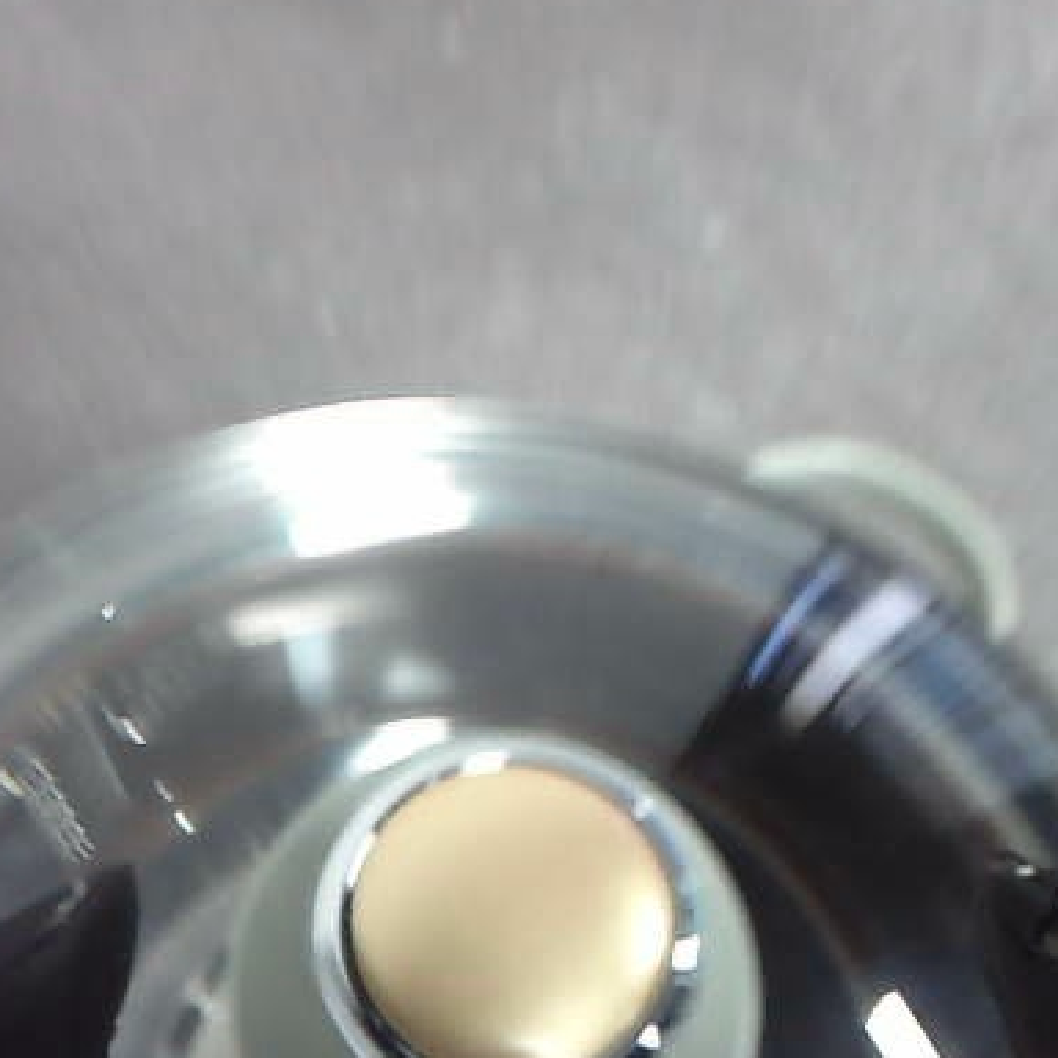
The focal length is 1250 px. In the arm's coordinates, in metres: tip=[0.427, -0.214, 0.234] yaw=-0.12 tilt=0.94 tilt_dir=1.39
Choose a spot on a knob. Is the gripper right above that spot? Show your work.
Knob: at (502, 1004)
Spot straight below the gripper: (550, 961)
Error right in the image: about -0.006 m
Error up in the image: about -0.005 m
Image right, in the arm's axes = (cos(yaw), sin(yaw)) = (cos(-0.12), sin(-0.12)) = (0.993, -0.120)
Image up, in the arm's axes = (-sin(yaw), cos(yaw)) = (0.120, 0.993)
Move = error right * image right + error up * image up = -0.006 * (0.993, -0.120) + (-0.005) * (0.120, 0.993) = (-0.007, -0.004) m
Goal = tip + move = (0.427, -0.214) + (-0.007, -0.004) = (0.420, -0.218) m
Distance to move = sqrt((-0.007)^2 + (-0.004)^2) = 0.008 m
Lined up (within 0.02 m)? 0.008 < 0.02, so yes
